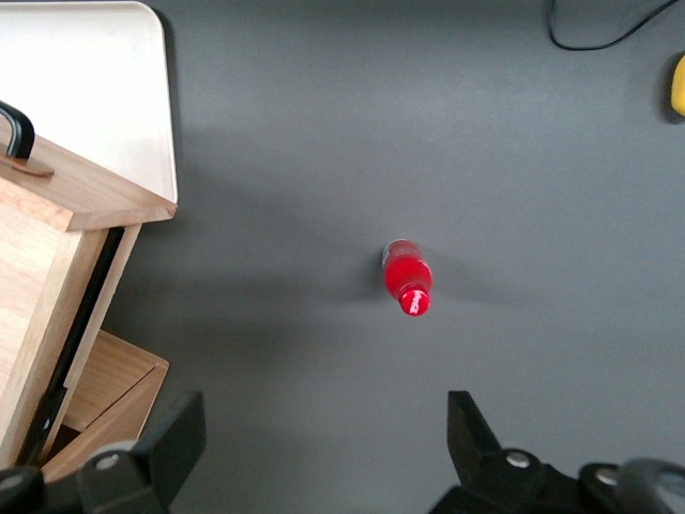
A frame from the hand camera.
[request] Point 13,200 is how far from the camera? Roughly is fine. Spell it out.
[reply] Twenty-six centimetres.
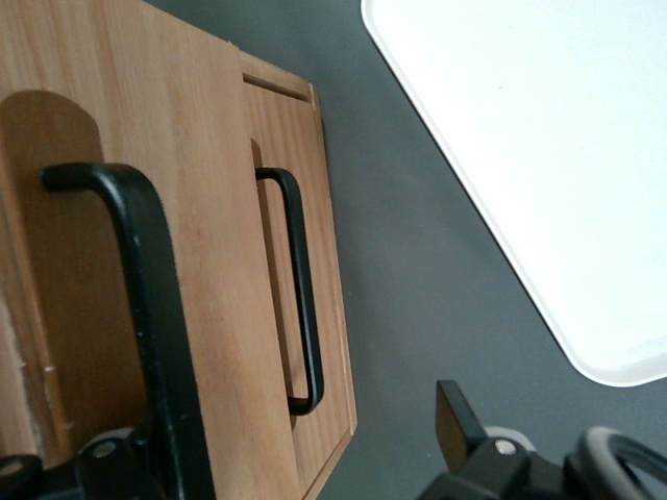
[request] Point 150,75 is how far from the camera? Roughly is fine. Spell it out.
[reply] Seventeen centimetres.
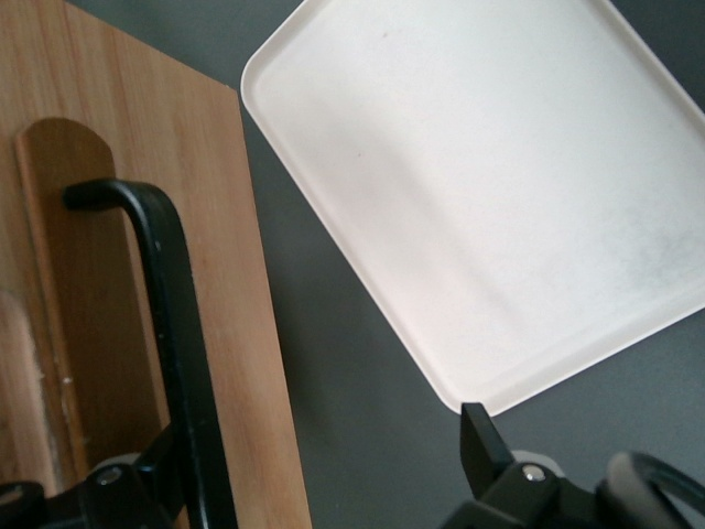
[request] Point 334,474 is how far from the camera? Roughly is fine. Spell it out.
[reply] Forty-two centimetres.
